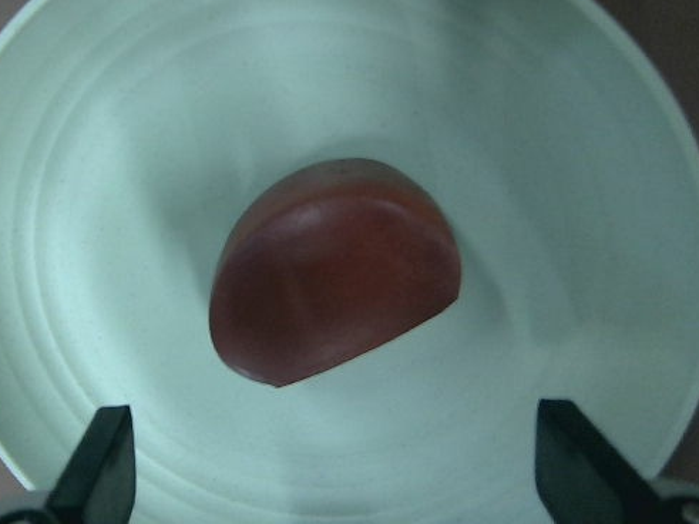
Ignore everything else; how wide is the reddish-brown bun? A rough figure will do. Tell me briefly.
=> Looks like 60 mm.
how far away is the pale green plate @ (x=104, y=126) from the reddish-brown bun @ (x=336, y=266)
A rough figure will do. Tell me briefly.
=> Roughly 78 mm.
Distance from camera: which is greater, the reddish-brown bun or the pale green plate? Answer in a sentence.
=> The pale green plate is the farther one.
